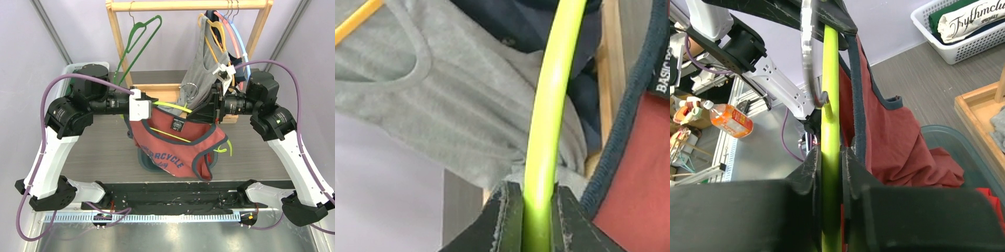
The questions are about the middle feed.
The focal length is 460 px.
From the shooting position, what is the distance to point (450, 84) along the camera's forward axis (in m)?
0.54

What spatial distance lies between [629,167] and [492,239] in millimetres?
109

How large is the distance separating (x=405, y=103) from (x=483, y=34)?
14.9 centimetres

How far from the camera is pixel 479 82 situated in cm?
52.7

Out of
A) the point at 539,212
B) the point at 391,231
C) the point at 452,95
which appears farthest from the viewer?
the point at 391,231

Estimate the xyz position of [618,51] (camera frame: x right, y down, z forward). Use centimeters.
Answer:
(17.0, -10.9, 66.0)

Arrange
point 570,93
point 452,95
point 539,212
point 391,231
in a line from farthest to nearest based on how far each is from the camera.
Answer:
point 391,231 > point 570,93 > point 452,95 > point 539,212

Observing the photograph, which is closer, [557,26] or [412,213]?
[557,26]

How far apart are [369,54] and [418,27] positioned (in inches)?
3.07

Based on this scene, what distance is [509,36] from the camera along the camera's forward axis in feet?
1.68

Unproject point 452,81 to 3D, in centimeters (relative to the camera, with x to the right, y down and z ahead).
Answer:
(-5.6, -5.1, 53.6)

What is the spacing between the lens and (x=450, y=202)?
856 mm

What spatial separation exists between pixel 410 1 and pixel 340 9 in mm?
74

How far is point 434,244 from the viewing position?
0.84 metres

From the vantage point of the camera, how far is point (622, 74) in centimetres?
64.9

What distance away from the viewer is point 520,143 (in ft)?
2.13

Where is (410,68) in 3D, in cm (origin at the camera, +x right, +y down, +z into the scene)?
(-10.2, -6.4, 52.8)

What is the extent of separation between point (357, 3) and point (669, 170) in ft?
1.17

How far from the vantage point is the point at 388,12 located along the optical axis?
46.1 centimetres

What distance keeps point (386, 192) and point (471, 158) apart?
212 millimetres

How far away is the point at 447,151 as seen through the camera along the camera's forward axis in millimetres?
639

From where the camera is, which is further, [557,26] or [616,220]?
[616,220]

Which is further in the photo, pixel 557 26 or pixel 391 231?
pixel 391 231
